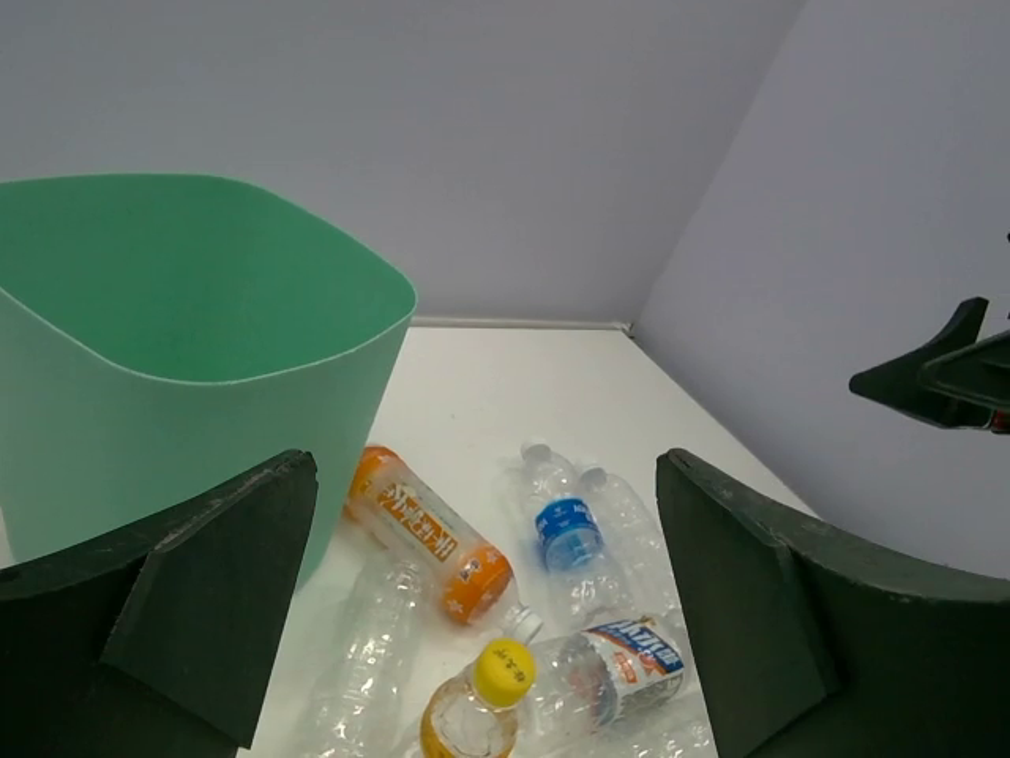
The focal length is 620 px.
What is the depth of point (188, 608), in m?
0.091
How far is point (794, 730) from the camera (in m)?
0.080
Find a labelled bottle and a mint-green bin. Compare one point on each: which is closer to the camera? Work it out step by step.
Labelled bottle: pixel (352, 709), depth ≈ 38.6 cm
Mint-green bin: pixel (194, 330), depth ≈ 47.7 cm
Depths: 38.6 < 47.7
Closer to the camera: labelled bottle
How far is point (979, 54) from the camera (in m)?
0.728
